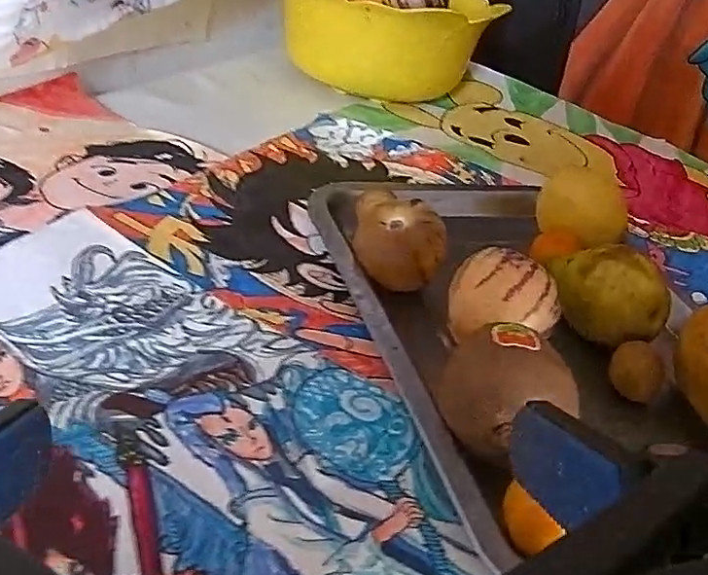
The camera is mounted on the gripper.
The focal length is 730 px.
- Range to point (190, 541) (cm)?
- 21.4 centimeters
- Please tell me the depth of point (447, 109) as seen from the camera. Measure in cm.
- 64.9 centimeters
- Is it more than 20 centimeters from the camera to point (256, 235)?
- yes
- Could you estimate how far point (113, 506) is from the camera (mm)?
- 213 millimeters
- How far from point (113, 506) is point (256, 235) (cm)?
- 20.7 centimeters
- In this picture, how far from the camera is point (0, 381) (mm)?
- 255 millimeters
